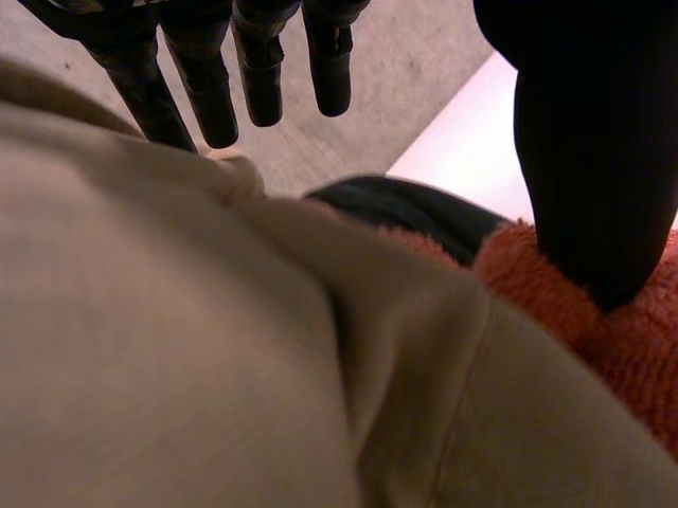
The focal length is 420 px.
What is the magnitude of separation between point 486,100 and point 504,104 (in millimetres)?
68

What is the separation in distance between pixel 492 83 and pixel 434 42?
0.159 m

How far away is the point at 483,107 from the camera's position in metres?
0.442

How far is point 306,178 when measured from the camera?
0.515 m

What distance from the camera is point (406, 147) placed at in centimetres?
58.1

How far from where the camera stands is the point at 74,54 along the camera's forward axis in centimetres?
41.6

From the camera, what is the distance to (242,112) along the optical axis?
0.484m

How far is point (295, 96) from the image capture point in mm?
514

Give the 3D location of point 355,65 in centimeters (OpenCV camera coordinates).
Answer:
(2.0, -25.7, 55.2)

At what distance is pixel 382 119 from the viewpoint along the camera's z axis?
56.7 centimetres

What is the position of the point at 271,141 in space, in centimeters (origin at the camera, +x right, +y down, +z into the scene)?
(-8.2, -14.0, 49.9)

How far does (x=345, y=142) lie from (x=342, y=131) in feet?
0.047

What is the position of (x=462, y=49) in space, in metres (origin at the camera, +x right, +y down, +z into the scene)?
(0.187, -0.320, 0.632)

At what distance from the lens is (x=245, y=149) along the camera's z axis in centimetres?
48.5

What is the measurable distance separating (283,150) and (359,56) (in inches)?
6.98

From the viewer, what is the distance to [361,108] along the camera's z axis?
55.3 centimetres
